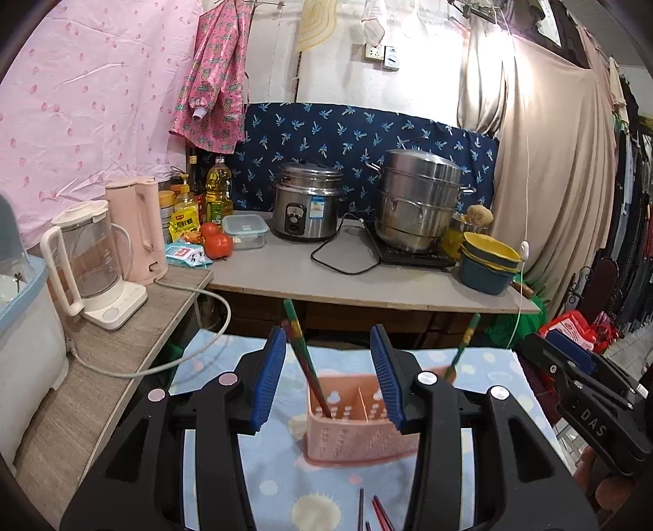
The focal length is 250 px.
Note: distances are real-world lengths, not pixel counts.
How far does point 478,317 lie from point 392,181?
575mm

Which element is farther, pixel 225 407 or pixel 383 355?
pixel 383 355

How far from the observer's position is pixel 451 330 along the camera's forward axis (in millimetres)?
816

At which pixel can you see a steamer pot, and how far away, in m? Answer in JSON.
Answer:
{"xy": [416, 208], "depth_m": 0.719}

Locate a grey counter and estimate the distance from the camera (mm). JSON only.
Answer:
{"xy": [318, 282], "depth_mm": 661}

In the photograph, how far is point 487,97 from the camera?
80.2cm

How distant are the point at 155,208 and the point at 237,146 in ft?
2.360

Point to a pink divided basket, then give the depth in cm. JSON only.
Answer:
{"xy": [359, 445], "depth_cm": 23.9}

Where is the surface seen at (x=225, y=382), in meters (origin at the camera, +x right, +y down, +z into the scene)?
(-0.034, 0.039, 0.072)

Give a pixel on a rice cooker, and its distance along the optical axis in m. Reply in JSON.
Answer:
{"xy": [306, 208], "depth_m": 0.814}

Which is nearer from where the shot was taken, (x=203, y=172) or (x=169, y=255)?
(x=169, y=255)

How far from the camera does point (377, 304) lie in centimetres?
61.6

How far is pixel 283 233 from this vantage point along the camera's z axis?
34.27 inches

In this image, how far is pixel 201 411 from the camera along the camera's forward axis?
5.8 cm

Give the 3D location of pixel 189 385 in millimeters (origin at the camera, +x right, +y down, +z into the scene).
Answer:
(-238, 209, 353)

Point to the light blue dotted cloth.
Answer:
(286, 482)

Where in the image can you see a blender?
(88,262)

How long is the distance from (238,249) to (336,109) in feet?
2.288

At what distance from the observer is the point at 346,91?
3.163ft

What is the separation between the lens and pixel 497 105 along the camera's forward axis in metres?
0.805

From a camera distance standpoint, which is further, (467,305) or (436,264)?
(436,264)

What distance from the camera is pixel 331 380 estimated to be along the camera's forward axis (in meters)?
0.265

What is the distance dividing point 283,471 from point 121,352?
326 mm
